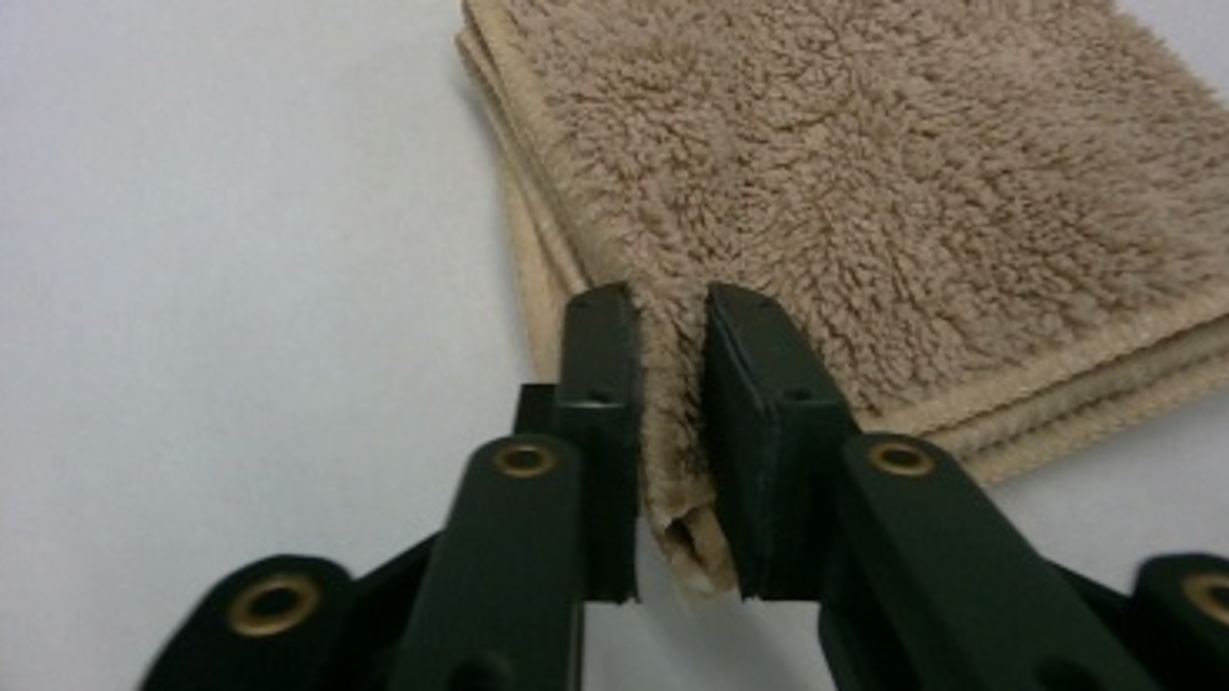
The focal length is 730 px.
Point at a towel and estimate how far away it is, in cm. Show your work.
Location: (836, 108)
Opposite edges: (525, 304), (1172, 53)
Apparent size = √((1172 − 525)² + (304 − 53)²) = 694 px
Real size ≈ 12.6 cm
Distance from the camera = focal length × real size ÷ apparent size = 730 × 12.6 ÷ 694 = 13.3 cm
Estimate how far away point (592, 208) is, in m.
0.106
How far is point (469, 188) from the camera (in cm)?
15.3
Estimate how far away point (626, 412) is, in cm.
7.2
